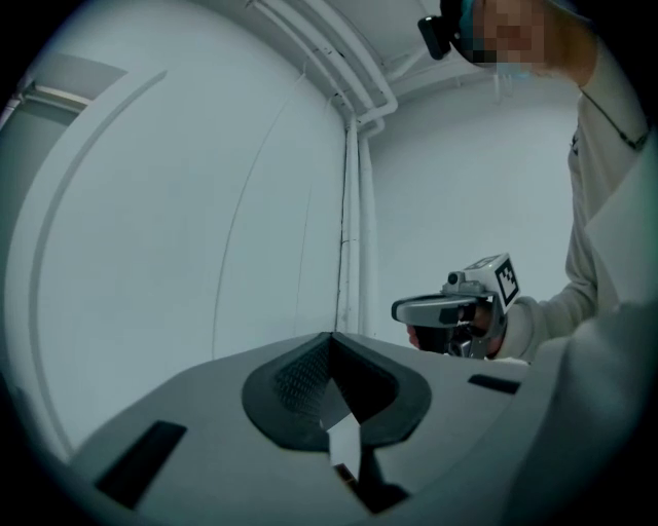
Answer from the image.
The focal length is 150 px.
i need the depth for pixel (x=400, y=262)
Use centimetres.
Approximately 97.6 centimetres.

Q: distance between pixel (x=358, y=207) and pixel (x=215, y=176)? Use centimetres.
Estimated: 67.5 centimetres.

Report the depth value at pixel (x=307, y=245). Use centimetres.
Roughly 61.9 centimetres.

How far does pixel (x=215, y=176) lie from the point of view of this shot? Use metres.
I'd estimate 0.352 metres.

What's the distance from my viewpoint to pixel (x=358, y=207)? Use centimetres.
It's about 82.0 centimetres away.

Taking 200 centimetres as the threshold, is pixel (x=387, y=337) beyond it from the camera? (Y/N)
N

